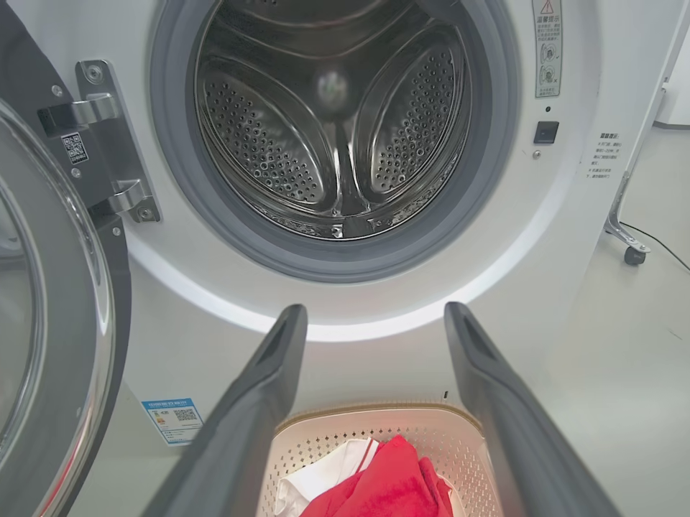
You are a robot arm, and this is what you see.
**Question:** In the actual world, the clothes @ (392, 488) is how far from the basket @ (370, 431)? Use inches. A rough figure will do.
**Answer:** 3

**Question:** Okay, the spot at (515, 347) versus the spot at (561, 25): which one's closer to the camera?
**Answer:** spot at (561, 25)

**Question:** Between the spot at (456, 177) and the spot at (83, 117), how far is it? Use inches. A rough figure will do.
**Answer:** 13

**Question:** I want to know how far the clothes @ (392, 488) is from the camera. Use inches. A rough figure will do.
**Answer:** 14

